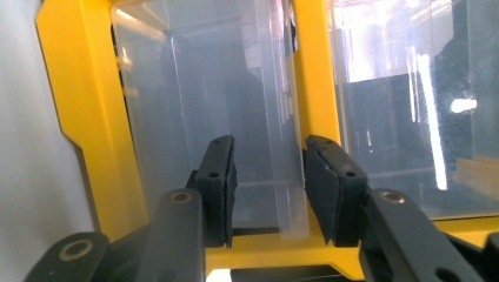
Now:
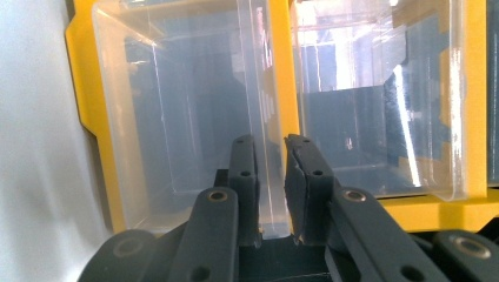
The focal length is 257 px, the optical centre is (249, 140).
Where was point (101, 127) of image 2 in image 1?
[88, 136]
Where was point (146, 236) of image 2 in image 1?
on the gripper
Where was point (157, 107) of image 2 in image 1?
[156, 109]
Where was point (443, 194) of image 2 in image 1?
out of view
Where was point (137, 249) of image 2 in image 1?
on the gripper
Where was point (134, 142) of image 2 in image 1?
[129, 153]
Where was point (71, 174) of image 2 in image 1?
[50, 197]
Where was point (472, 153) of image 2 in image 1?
out of view
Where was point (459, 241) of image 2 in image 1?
on the gripper
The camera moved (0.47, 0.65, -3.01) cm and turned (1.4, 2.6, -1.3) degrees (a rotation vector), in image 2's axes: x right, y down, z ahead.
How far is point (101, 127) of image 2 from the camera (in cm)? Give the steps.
Match in image 1: (88, 136)
Lens distortion: small
Without the rotation = (88, 136) rotated by (-1.4, -2.6, 1.3) degrees = (71, 138)
Disparity in x = 71 - 101 = -30 px
Pixels from centre = 71 - 249 = -178 px
Depth = (focal length × move right - pixels from centre × move ahead) / disparity = (257 × 0.47 - (-178) × (-3.01)) / (-30) = (120.79 - 535.78) / (-30) = -414.99 / (-30) = 13.8 cm
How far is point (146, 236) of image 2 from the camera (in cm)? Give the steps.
Match in image 1: it moves with the camera, so can't triangulate
Depth ≈ 6.0 cm
